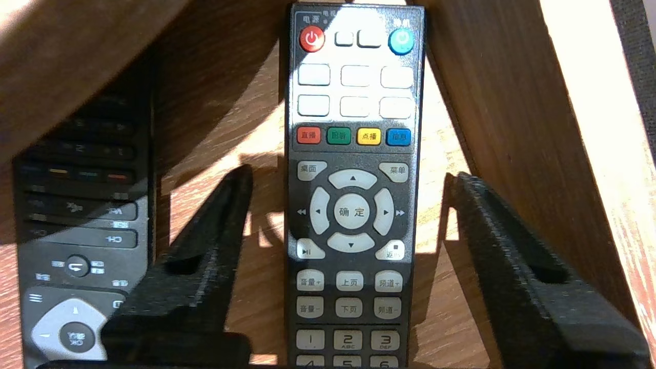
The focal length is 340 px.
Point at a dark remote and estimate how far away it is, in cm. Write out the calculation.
Position in the image: (353, 205)
Edge pixels: (286, 183), (416, 188)
Size in pixels = sqrt((416 - 286)^2 + (188 - 183)^2) = 130 px
Physical size ≈ 3.4 cm
Depth = focal length * physical size / size in pixels = 340 * 3.4 / 130 = 8.9 cm
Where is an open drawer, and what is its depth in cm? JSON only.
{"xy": [256, 287], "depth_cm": 14.2}
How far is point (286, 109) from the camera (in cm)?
8.5
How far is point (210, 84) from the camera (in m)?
0.13
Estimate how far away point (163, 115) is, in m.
0.14
